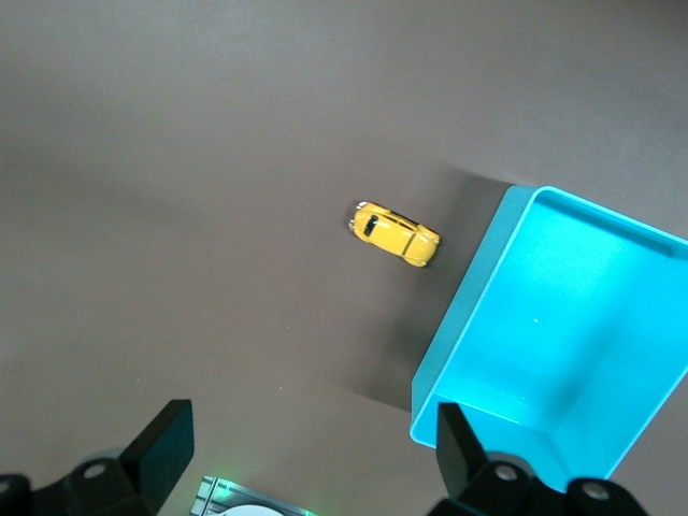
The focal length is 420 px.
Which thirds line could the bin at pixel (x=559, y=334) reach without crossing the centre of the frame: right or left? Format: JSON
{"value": "right"}
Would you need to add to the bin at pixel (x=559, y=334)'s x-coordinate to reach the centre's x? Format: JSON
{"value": "no"}
